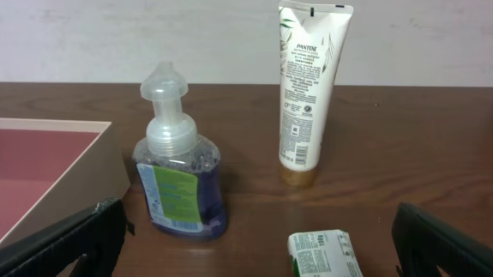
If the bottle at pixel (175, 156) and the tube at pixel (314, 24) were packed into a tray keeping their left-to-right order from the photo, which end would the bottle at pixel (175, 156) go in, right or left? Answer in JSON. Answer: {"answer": "left"}
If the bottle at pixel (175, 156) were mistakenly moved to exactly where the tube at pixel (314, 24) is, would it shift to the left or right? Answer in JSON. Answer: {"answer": "right"}
